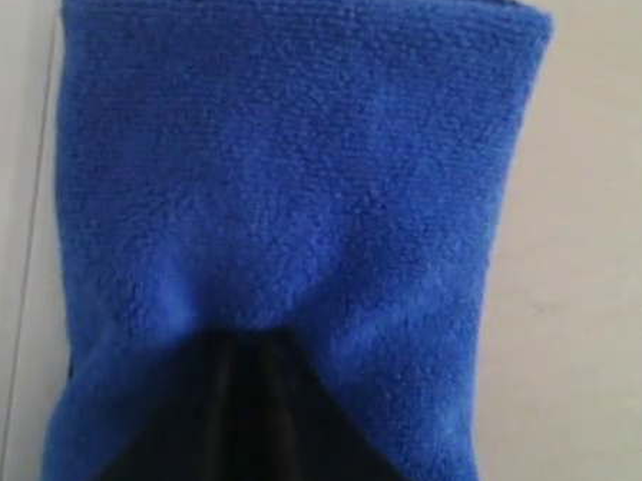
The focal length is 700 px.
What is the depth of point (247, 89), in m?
0.108
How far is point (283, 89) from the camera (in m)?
0.109
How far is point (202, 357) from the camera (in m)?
0.104
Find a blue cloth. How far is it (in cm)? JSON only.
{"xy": [288, 123], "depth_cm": 10.9}
